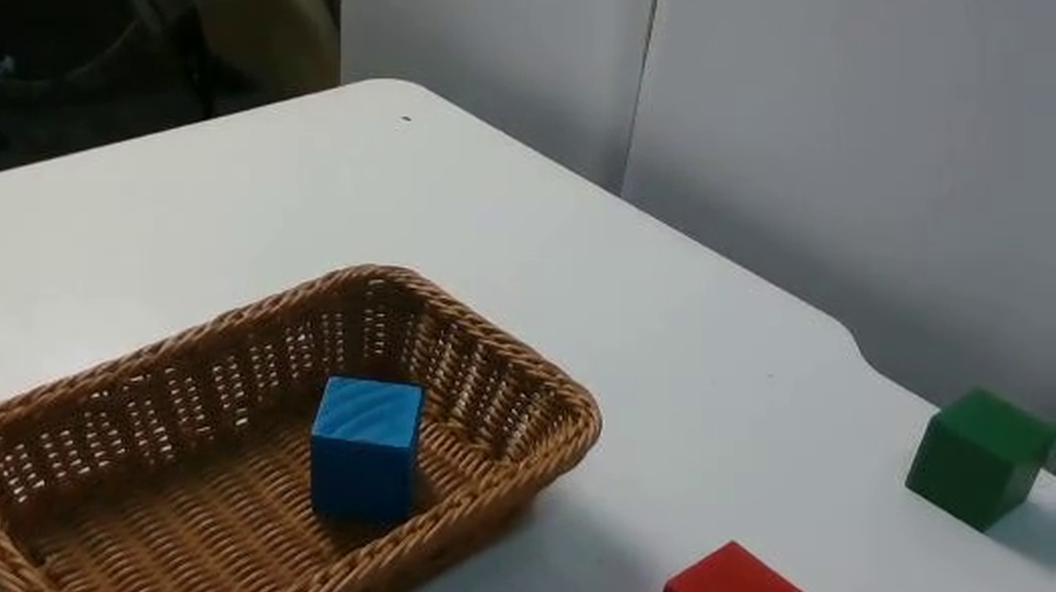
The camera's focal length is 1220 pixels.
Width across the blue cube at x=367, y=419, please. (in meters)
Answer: about 0.053 m
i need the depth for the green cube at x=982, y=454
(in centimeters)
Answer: about 65.6 cm
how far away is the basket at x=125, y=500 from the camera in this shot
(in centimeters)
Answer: about 63.6 cm
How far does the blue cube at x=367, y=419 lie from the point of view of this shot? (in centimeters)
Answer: about 60.9 cm
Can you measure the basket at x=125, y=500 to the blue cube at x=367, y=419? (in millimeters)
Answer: about 135 mm
